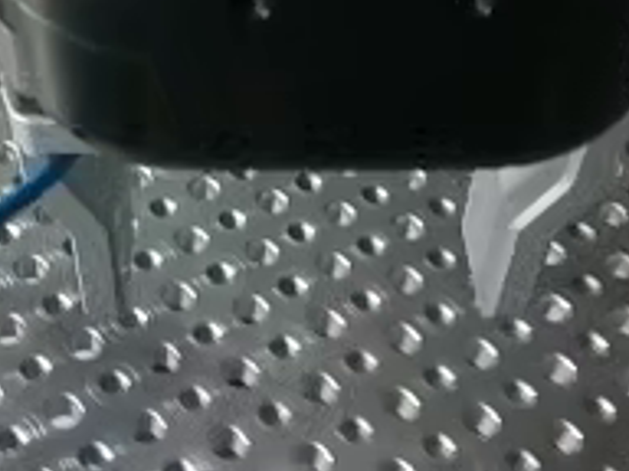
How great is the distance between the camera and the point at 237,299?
26.5cm

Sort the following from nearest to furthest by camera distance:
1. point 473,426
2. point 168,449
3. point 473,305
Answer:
point 168,449 < point 473,426 < point 473,305

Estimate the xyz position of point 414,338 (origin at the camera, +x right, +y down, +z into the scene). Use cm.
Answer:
(2.6, 2.7, 26.6)

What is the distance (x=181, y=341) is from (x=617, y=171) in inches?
6.11

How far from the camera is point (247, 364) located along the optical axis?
0.252m

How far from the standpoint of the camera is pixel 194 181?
0.955 ft

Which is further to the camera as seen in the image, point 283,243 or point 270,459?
point 283,243

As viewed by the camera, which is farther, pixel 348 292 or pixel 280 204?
pixel 280 204

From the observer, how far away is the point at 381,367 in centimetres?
25.7

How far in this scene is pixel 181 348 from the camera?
0.251m

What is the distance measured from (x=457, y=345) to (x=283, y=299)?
0.154ft

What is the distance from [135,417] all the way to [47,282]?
0.153ft

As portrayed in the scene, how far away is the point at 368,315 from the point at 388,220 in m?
0.036

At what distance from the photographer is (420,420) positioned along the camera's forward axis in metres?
0.249

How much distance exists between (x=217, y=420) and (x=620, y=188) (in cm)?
15.2

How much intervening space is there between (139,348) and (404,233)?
0.089m

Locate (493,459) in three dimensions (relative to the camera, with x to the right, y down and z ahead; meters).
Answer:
(0.043, 0.054, 0.245)

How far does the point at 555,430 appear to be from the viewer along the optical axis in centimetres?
25.5

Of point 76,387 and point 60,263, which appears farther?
point 60,263

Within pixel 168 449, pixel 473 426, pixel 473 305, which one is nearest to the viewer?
pixel 168 449

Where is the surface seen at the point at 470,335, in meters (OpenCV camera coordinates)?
(0.041, 0.026, 0.269)

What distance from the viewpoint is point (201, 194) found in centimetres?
29.1

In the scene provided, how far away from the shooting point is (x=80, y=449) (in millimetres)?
228
